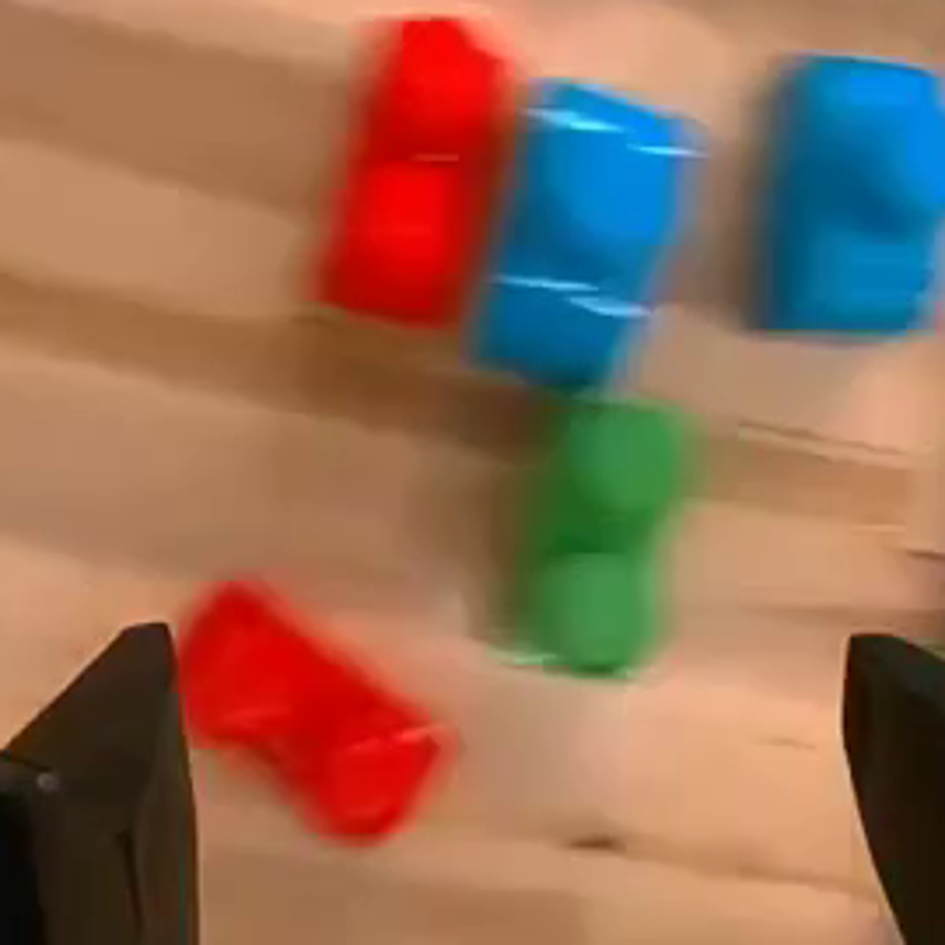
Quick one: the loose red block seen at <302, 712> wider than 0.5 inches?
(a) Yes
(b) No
a
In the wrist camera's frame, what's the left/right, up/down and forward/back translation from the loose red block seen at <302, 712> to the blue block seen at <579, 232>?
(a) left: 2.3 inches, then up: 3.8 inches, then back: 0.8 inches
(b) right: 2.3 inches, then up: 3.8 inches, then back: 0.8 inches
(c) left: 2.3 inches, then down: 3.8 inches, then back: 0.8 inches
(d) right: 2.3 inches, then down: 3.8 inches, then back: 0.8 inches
b
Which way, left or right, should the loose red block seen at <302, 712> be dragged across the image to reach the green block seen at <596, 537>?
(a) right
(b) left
a
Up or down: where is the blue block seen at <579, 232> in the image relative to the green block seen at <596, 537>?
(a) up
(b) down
a
